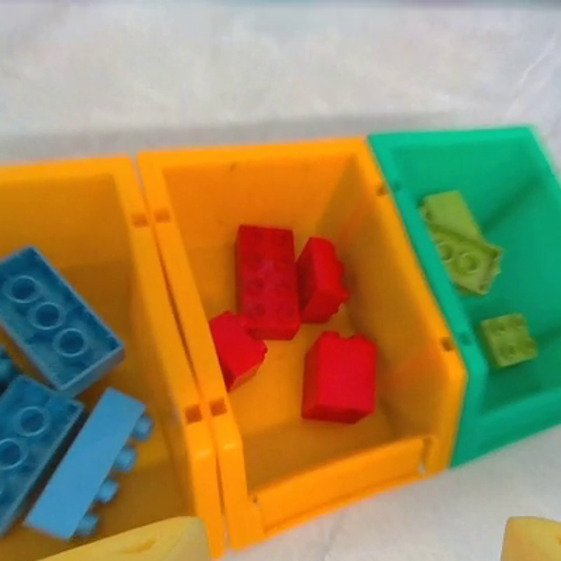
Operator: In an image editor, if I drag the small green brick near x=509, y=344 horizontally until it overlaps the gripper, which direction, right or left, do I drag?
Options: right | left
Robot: left
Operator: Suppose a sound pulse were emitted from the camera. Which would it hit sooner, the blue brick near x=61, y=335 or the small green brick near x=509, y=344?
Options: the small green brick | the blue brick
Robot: the blue brick
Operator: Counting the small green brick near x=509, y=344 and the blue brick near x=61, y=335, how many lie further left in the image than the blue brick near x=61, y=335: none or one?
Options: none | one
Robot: none
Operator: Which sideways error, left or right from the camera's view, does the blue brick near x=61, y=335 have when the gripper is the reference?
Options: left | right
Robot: left
